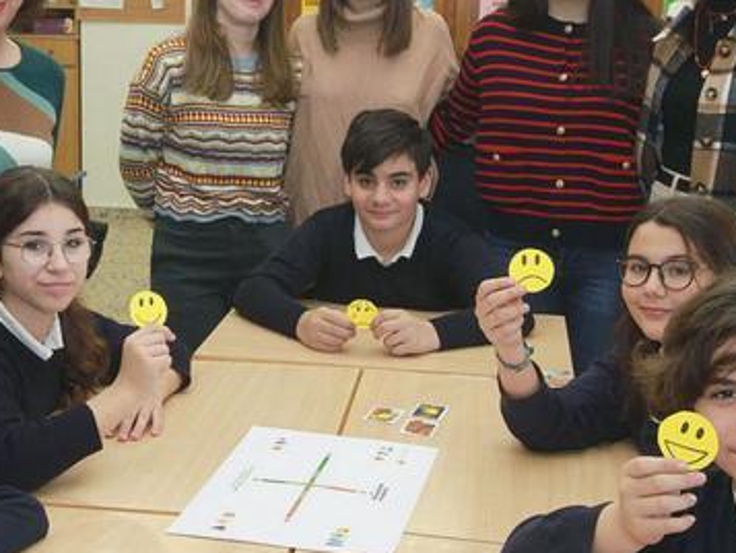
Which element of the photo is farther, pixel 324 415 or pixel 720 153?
pixel 720 153

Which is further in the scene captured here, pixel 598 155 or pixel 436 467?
pixel 598 155

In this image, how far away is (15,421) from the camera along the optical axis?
2061mm

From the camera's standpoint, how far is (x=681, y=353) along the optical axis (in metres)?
1.75

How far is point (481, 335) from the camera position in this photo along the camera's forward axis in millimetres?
2943

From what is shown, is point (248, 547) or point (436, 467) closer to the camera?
point (248, 547)

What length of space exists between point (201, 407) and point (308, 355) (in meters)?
0.43

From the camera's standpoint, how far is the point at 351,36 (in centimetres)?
323

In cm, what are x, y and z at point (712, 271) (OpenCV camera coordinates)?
(60, -1, 227)

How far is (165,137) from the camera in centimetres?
311

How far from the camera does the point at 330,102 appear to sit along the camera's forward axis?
126 inches

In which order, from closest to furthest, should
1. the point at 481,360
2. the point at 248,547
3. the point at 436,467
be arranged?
the point at 248,547 < the point at 436,467 < the point at 481,360

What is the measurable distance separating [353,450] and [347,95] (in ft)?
4.02

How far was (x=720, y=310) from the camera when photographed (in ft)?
5.64

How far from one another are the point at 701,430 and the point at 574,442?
73cm

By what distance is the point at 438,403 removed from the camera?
253 cm

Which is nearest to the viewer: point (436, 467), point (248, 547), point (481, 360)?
point (248, 547)

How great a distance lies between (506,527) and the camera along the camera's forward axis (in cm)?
197

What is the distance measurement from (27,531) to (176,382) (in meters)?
0.75

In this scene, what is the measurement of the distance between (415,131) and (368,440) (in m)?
0.96

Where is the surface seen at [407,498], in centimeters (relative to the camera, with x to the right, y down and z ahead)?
(6, 36, 204)

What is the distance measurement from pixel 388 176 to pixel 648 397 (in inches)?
48.4

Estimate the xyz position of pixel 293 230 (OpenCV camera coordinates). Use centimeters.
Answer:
(-19, -12, 322)
